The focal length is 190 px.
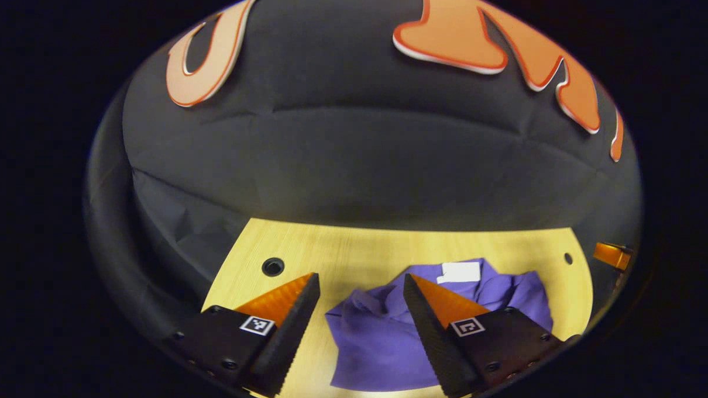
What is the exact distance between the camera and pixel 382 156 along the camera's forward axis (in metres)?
0.24

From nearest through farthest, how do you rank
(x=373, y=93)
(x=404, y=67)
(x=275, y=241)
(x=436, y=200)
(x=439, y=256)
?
1. (x=404, y=67)
2. (x=373, y=93)
3. (x=436, y=200)
4. (x=439, y=256)
5. (x=275, y=241)

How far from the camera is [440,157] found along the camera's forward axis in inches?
8.90

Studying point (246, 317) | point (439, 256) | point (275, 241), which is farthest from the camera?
point (275, 241)

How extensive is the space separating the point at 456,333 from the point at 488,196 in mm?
296

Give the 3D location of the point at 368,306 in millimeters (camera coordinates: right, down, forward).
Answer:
(22, 205, 265)

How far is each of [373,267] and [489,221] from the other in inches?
11.07

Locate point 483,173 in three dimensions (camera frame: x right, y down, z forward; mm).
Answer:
(194, -45, 231)

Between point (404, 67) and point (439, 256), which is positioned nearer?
point (404, 67)

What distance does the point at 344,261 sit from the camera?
37.1 cm

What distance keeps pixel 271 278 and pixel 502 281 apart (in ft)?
1.63

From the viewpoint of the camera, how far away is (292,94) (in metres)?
0.18

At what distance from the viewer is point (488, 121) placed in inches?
6.43

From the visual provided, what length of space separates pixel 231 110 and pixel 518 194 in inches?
20.05

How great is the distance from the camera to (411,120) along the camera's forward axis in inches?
7.53

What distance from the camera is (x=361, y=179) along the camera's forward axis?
11.29 inches

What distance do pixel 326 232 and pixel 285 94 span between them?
0.35 meters

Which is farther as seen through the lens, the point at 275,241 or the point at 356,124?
the point at 275,241

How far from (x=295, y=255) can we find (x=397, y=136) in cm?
34.4

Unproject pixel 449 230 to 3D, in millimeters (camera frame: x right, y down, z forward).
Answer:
(219, 82, 386)

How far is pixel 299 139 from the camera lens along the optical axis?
0.788ft

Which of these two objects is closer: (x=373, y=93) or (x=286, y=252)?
(x=373, y=93)

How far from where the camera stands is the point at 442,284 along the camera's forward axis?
0.29 meters
